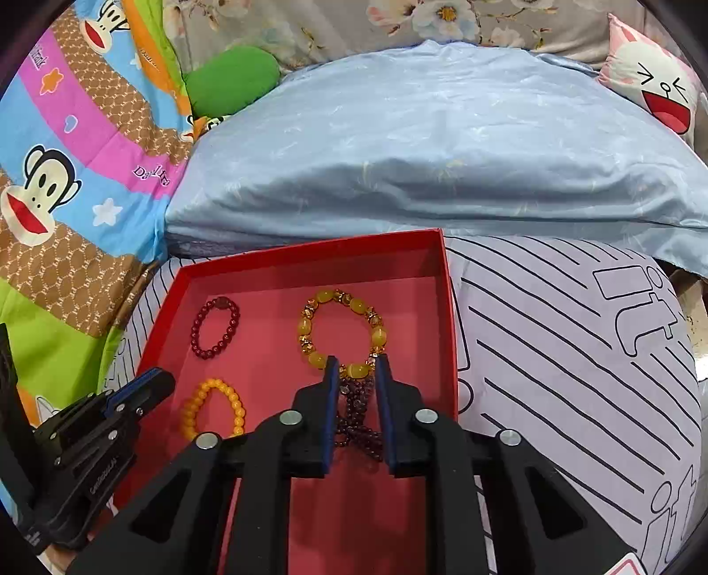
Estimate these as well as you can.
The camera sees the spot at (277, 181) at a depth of 0.30 m.
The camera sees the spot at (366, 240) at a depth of 0.18 m.
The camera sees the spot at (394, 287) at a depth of 0.21 m.
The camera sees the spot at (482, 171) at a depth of 0.23 m.
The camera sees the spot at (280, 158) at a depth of 0.32 m.
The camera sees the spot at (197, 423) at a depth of 0.18 m.
